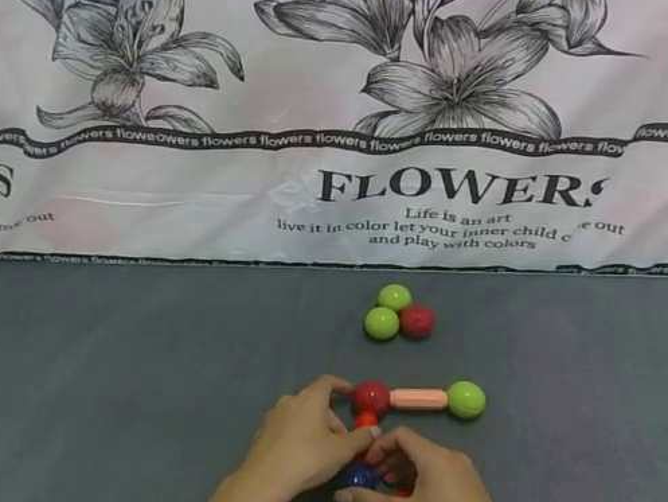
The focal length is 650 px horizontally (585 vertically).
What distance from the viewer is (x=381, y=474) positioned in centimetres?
56.6

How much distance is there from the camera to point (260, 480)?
1.584 feet

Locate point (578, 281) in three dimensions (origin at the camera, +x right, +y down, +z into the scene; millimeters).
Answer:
(275, 36, 746)

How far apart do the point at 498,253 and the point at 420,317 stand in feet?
0.423

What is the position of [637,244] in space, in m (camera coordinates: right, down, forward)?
(0.329, -0.009, 0.716)

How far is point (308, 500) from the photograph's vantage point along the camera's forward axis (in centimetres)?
56.6

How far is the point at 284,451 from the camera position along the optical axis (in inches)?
19.72

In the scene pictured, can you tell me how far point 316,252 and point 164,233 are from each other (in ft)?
0.561

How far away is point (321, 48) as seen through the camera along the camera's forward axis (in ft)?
1.798

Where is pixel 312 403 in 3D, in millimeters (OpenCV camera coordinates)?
(-17, 135, 543)

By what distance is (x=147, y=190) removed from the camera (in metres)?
0.671

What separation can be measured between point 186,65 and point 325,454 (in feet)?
1.219

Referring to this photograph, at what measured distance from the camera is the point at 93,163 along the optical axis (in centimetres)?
64.0

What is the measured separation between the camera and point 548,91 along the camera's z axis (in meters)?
0.575

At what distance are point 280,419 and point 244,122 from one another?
289 mm

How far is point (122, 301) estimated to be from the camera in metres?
0.720

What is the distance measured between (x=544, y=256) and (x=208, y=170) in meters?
0.380
